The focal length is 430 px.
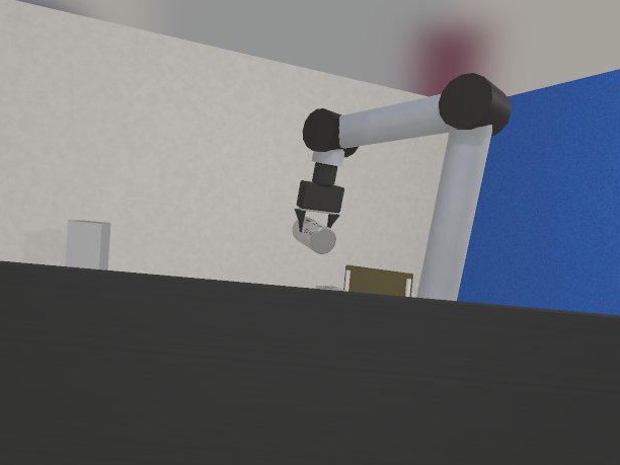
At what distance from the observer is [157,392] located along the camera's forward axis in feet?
1.917

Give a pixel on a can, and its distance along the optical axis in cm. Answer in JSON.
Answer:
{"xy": [315, 235], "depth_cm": 97.6}

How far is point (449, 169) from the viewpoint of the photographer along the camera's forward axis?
2.567ft

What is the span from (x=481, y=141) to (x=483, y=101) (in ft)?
0.228

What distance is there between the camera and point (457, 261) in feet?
2.585

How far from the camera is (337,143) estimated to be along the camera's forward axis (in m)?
0.958

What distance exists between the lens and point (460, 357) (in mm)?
587

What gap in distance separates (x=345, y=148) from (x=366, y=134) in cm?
9.1

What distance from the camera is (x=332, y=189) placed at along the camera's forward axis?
1014 mm

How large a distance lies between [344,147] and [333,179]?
0.080 m

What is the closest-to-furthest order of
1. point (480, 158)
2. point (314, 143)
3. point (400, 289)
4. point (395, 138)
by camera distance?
1. point (480, 158)
2. point (395, 138)
3. point (314, 143)
4. point (400, 289)

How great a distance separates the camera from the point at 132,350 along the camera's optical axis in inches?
22.86

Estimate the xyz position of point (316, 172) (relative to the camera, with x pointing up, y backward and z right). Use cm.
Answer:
(14.0, -99.8, 1.6)

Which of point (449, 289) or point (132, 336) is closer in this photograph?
point (132, 336)

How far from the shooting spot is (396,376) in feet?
1.928

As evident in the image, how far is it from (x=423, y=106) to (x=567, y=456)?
0.610 m

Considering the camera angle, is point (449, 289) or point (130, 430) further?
point (449, 289)

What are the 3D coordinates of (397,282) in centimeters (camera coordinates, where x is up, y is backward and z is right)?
(-30.2, -260.1, 53.4)
